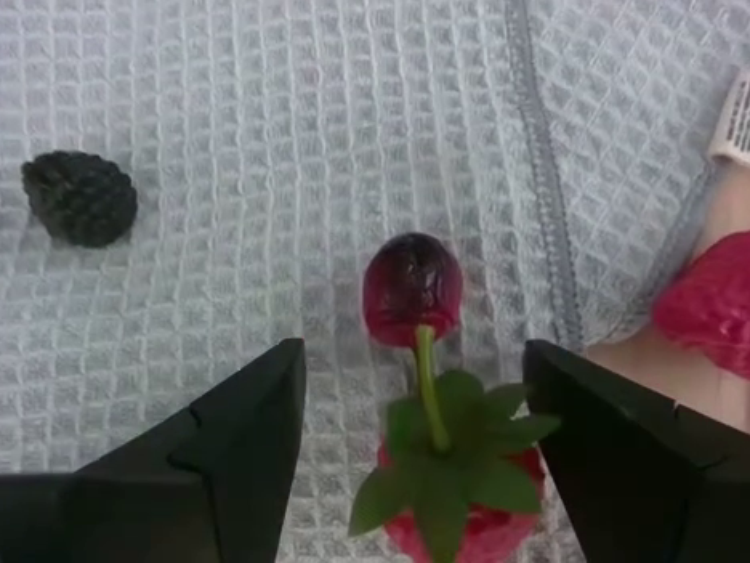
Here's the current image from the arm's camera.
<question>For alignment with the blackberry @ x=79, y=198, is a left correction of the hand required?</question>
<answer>yes</answer>
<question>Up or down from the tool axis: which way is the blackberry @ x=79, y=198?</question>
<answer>up</answer>
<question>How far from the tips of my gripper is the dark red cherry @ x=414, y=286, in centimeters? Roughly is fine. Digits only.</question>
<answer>2</answer>
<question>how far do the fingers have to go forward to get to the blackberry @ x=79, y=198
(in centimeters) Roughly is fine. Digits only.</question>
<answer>2</answer>
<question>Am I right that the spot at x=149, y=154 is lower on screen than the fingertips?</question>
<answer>no</answer>
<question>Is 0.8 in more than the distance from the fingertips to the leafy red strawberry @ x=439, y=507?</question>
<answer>no</answer>
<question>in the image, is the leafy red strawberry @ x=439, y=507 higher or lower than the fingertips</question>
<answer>lower</answer>
